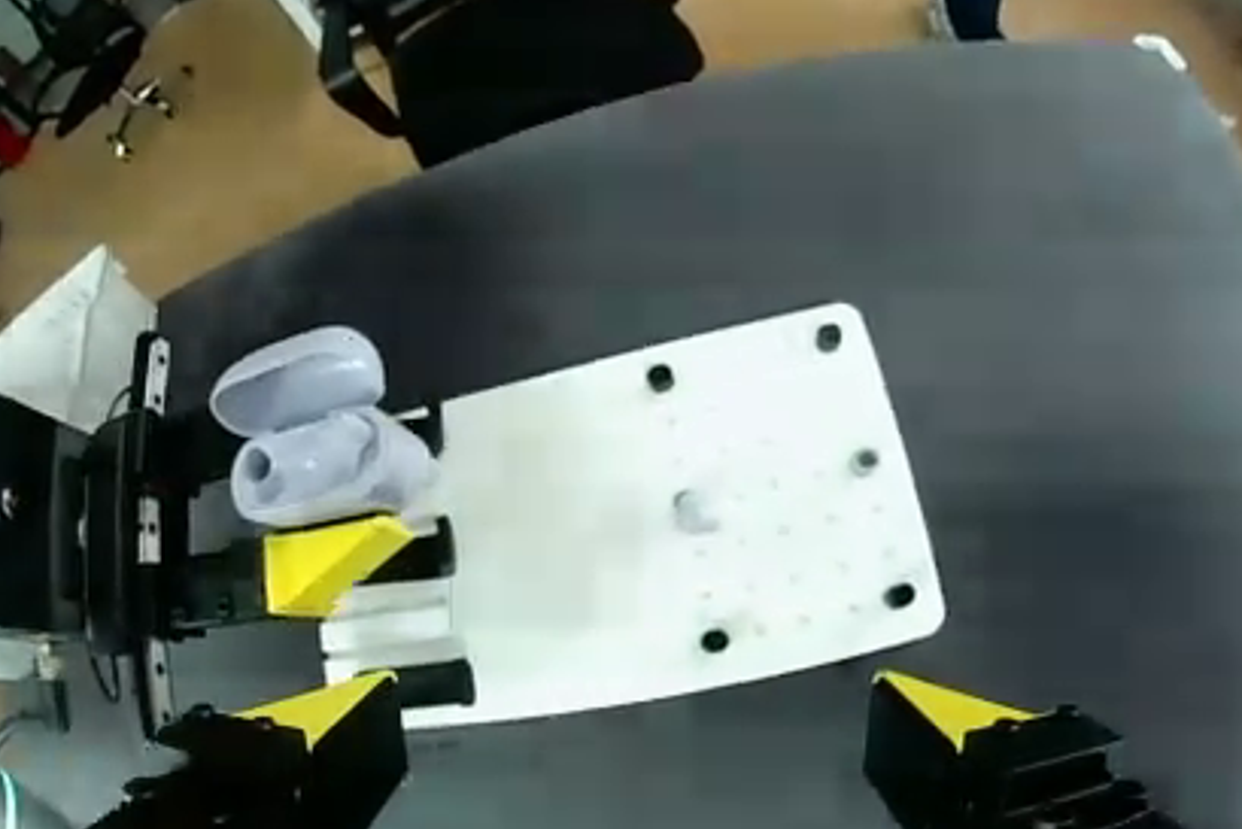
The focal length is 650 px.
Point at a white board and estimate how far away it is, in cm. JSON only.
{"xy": [636, 520], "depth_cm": 28.6}
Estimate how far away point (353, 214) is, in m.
0.38
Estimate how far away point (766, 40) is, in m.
1.32
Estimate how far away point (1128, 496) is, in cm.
25.5
